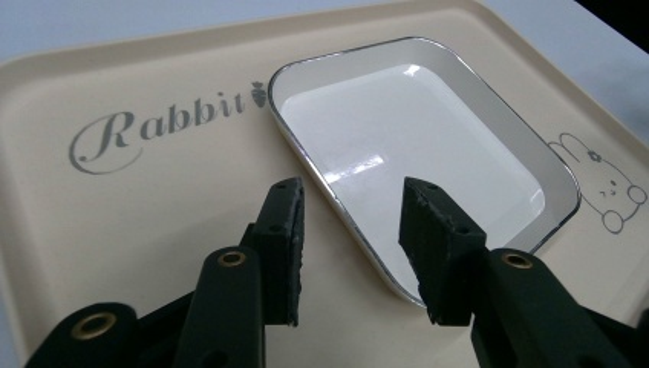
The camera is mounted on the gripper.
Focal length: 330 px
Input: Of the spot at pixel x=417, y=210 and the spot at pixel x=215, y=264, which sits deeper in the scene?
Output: spot at pixel x=417, y=210
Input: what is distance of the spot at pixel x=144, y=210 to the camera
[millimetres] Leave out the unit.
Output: 146
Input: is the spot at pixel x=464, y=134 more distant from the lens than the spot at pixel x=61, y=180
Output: Yes
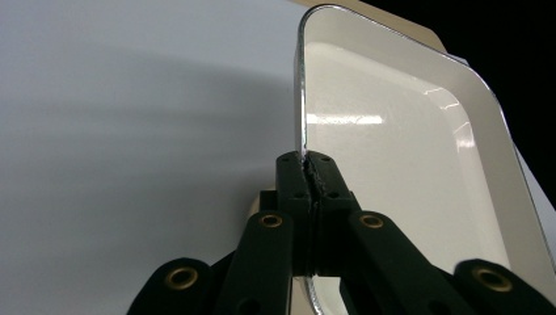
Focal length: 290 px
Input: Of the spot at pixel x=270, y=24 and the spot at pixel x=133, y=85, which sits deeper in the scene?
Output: spot at pixel x=270, y=24
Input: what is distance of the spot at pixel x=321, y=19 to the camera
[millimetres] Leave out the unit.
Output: 147
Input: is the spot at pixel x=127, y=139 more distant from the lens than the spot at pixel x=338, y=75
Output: Yes
